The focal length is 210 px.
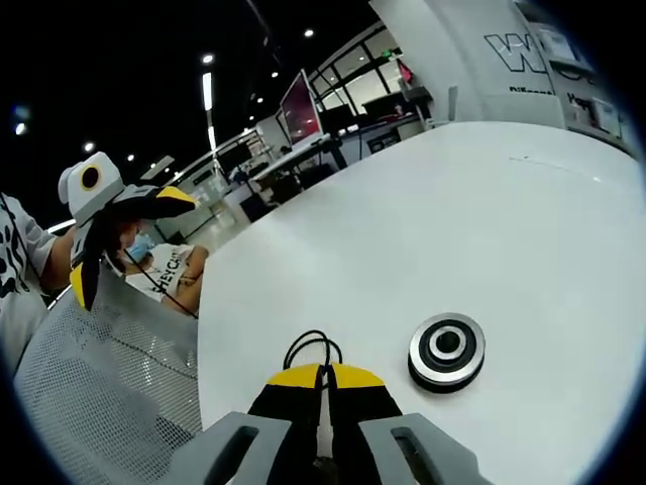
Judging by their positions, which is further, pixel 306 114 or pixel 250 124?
pixel 250 124

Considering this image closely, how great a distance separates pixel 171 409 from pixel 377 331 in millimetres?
202

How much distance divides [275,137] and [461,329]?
4.955m

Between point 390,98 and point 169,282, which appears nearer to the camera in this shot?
point 169,282

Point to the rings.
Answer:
(312, 346)

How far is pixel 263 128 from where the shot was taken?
13.113 ft

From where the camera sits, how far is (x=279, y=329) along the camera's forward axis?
181 mm

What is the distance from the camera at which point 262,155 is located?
3.749m

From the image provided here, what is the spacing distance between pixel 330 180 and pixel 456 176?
0.355 metres

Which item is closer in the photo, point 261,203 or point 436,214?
point 436,214

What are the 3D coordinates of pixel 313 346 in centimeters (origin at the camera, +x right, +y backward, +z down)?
(-0.9, -15.1, 6.6)

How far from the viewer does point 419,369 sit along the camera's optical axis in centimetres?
8.8

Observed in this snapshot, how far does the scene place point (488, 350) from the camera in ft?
0.290

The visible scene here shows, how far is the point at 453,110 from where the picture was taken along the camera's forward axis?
4.540 ft

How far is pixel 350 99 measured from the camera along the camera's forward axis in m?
3.022

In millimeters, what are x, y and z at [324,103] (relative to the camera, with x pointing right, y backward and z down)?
(-7, -3457, -3091)

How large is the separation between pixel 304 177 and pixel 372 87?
1985 mm

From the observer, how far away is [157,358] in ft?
0.528
